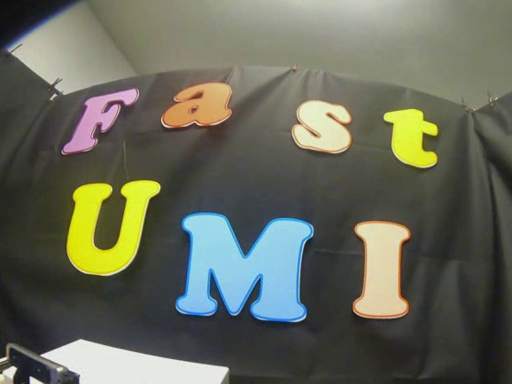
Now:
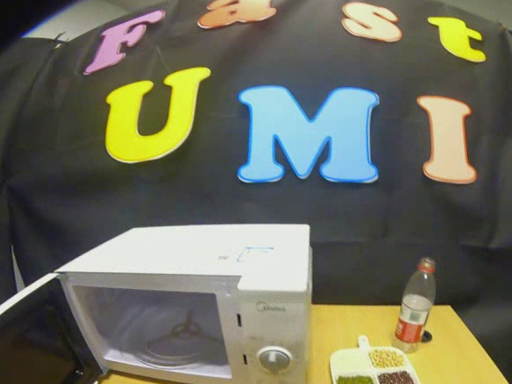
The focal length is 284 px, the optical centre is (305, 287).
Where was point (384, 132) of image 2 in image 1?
[315, 268]
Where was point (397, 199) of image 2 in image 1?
[324, 336]
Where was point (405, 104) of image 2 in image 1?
[342, 231]
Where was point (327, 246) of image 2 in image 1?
[252, 380]
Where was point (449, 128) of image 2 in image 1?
[384, 258]
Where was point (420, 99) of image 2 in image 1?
[357, 226]
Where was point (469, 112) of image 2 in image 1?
[407, 236]
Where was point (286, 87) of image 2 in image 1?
[226, 215]
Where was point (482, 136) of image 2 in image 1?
[419, 261]
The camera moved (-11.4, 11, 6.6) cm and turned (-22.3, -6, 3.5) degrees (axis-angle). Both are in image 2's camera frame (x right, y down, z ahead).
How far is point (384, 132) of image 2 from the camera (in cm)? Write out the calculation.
In image 1: (315, 268)
Lens distortion: too large to triangulate
Depth ≈ 62.0 cm
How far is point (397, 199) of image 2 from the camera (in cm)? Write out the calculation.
In image 1: (324, 336)
Lens distortion: too large to triangulate
Depth ≈ 69.5 cm
